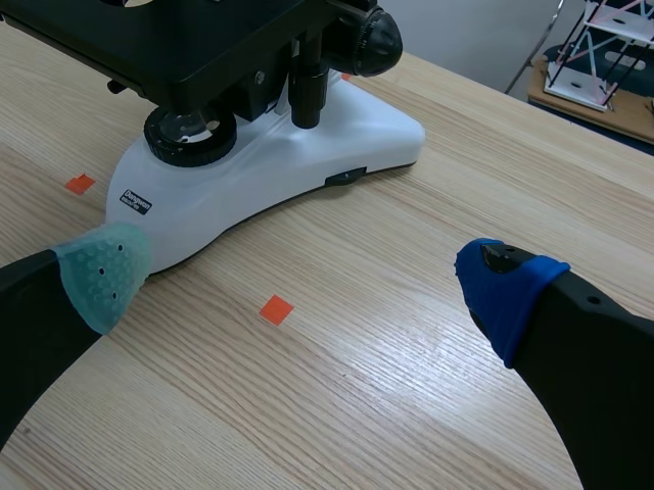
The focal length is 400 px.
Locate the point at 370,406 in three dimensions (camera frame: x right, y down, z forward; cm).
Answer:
(2.5, 11.3, 27.4)

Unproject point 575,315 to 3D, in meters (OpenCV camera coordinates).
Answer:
(0.047, 0.014, 0.077)

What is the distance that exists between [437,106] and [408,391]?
0.325 metres

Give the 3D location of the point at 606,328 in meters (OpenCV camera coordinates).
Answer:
(0.048, 0.015, 0.069)

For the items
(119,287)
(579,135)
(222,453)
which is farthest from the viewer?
(579,135)

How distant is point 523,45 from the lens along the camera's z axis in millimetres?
1270

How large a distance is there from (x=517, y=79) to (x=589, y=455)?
1.371 meters

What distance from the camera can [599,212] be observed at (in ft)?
1.304

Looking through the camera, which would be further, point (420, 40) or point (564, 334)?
point (420, 40)

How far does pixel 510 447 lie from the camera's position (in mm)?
269

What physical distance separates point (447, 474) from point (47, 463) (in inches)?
9.71

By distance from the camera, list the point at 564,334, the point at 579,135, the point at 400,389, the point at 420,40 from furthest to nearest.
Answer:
1. the point at 420,40
2. the point at 579,135
3. the point at 400,389
4. the point at 564,334

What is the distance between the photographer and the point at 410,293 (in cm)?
32.5

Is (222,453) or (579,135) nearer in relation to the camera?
(222,453)

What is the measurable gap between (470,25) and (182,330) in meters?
1.328

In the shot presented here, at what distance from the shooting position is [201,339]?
11.31 inches

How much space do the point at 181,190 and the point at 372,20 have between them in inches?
6.73

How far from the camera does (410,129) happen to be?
36.8cm

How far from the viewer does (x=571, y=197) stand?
0.405 metres

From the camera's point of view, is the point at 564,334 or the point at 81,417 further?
the point at 81,417

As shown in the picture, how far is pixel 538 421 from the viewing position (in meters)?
0.280

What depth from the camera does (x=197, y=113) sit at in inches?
11.32

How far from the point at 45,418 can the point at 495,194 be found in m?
0.405
